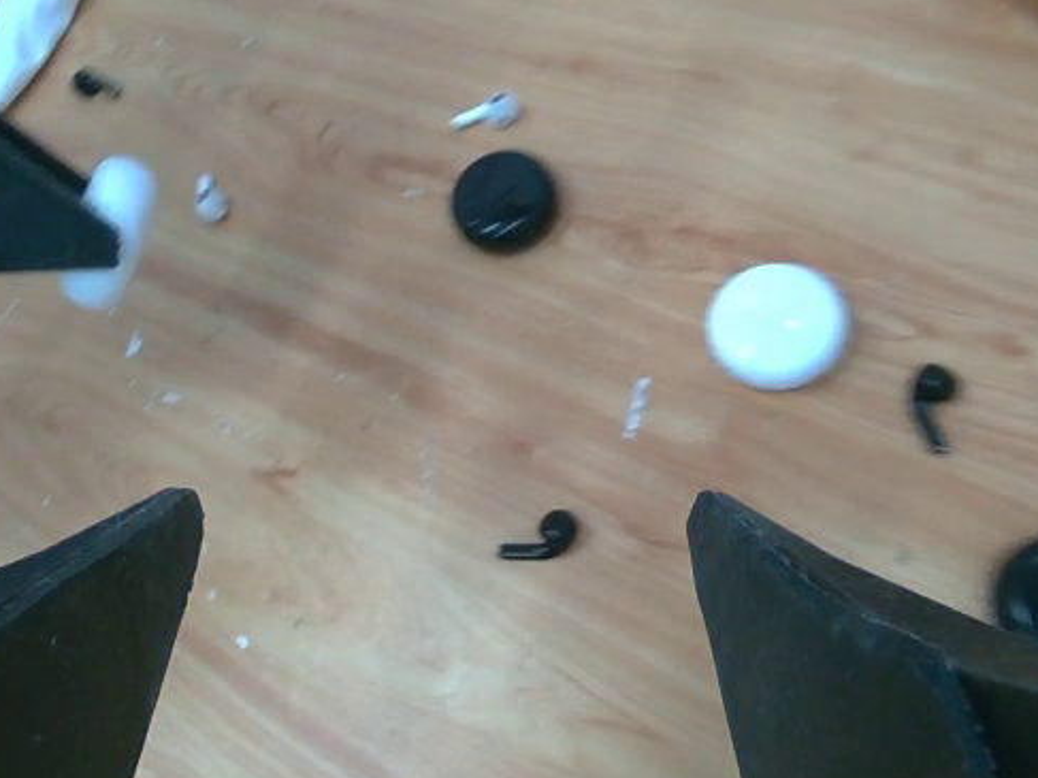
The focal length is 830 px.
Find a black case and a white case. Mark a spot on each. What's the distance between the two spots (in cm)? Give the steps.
Black case: at (506, 201), depth ≈ 35.7 cm
White case: at (779, 320), depth ≈ 30.4 cm
Difference in the image plane ≈ 11.4 cm
Depth difference = 35.7 − 30.4 = 5.3 cm
Straight-line distance = √(difference in the image plane² + depth difference²) = √(11.4² + 5.3²) = 12.6 cm
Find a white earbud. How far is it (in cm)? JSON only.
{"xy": [484, 111], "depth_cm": 39.7}
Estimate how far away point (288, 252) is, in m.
0.408
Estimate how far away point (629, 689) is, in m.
0.291
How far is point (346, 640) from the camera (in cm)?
32.7
